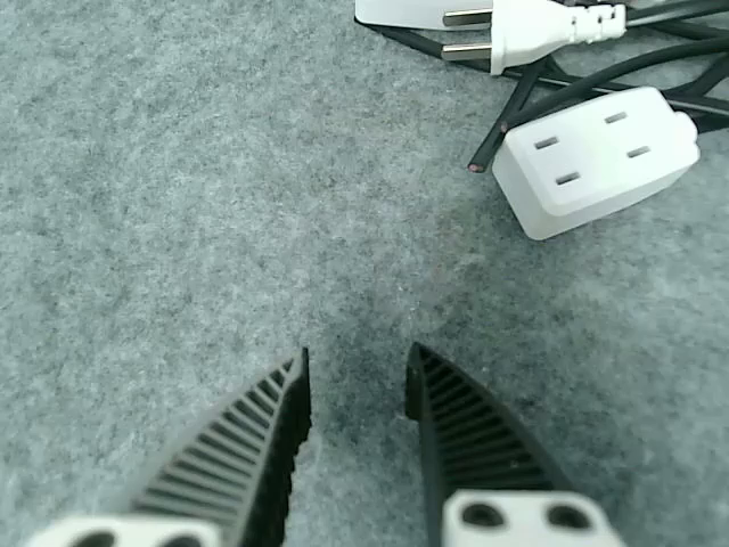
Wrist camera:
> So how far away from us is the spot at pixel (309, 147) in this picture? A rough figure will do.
~18 centimetres.
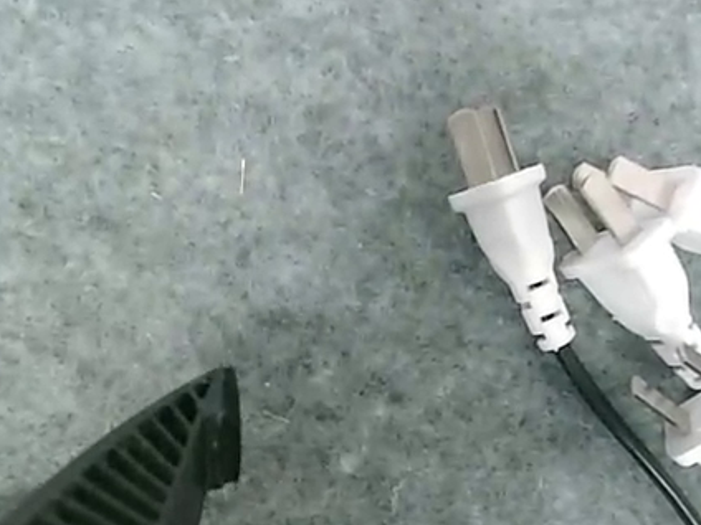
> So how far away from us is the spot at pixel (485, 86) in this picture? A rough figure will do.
~18 centimetres.
